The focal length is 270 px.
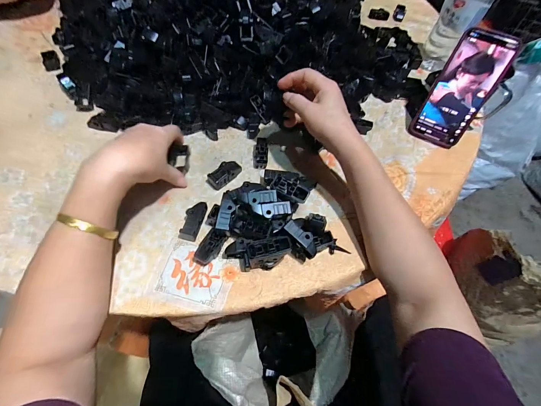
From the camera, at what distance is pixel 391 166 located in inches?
16.46

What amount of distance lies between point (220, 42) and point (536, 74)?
75.1cm

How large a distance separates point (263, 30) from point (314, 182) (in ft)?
0.833

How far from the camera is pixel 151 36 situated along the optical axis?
0.415 m

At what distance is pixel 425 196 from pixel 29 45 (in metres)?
0.747

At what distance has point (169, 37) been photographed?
414 millimetres

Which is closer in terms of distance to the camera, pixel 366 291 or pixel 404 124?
pixel 404 124

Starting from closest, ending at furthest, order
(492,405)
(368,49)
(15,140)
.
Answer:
(492,405)
(15,140)
(368,49)

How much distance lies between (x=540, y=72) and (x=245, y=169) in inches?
30.01

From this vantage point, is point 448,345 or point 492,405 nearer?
point 492,405

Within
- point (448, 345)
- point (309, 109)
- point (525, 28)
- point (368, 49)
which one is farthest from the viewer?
point (525, 28)

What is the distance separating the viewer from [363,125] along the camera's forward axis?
442mm

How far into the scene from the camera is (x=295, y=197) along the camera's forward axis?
0.341m

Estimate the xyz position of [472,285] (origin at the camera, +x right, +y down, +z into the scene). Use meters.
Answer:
(0.460, 0.188, 0.614)

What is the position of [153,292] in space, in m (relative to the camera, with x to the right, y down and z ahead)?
(-0.132, 0.101, 0.304)

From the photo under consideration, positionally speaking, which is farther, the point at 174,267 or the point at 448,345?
the point at 174,267

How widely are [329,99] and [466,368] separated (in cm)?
30.0

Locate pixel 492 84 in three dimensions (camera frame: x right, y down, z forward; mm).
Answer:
(313, -167, 378)

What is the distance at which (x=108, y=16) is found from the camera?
0.436 m

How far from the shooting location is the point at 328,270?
335mm

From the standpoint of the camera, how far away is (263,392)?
44.5cm

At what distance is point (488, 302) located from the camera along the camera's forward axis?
60.0 cm

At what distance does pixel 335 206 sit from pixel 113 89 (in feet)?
1.246
